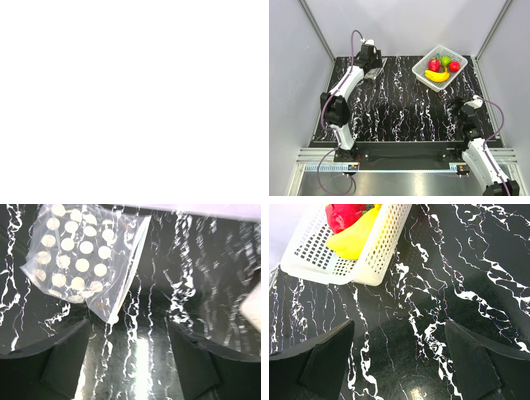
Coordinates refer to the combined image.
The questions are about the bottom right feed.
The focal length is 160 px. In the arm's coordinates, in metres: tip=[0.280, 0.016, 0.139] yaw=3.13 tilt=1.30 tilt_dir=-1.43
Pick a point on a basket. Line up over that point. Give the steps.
Basket: at (379, 257)
Where the gripper would land: (438, 342)
Error right in the picture ≈ -0.080 m
Error up in the picture ≈ 0.154 m
Picture right, in the arm's axes = (cos(yaw), sin(yaw)) = (cos(3.13), sin(3.13)) = (-1.000, 0.012)
Picture up, in the arm's axes = (-sin(yaw), cos(yaw)) = (-0.012, -1.000)
Move = error right · picture right + error up · picture up = -0.080 · (-1.000, 0.012) + 0.154 · (-0.012, -1.000) = (0.078, -0.155) m
Target = tip + move = (0.280, 0.016) + (0.078, -0.155) = (0.358, -0.139) m
Distance to move = √(0.078² + (-0.155)²) = 0.174 m
Lined up before the move (within 0.02 m)? 0.174 ≥ 0.02, so no
